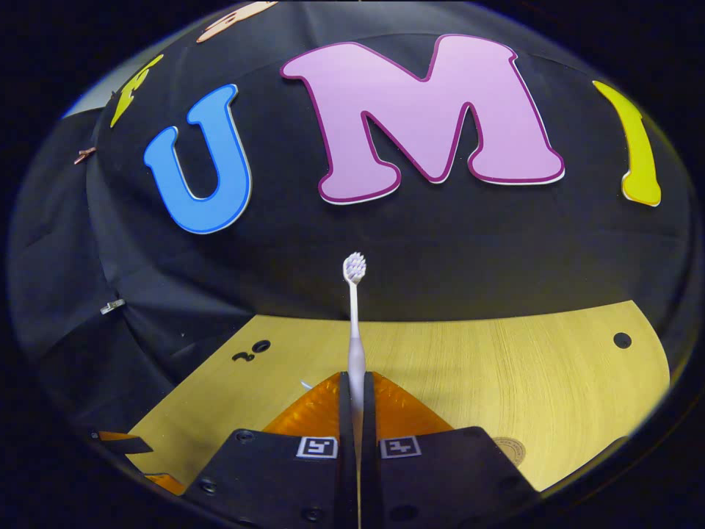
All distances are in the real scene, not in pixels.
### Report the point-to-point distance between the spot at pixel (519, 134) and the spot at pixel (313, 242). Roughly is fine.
38 centimeters

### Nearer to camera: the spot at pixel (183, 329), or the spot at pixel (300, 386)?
the spot at pixel (300, 386)

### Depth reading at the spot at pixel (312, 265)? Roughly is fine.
44 centimeters

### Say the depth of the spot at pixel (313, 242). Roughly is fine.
40 centimeters

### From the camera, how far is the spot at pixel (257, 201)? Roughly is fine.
36 centimeters

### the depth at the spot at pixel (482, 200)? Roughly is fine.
29 centimeters

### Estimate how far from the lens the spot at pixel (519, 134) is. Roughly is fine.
21 centimeters

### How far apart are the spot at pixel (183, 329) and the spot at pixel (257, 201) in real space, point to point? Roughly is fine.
60 centimeters

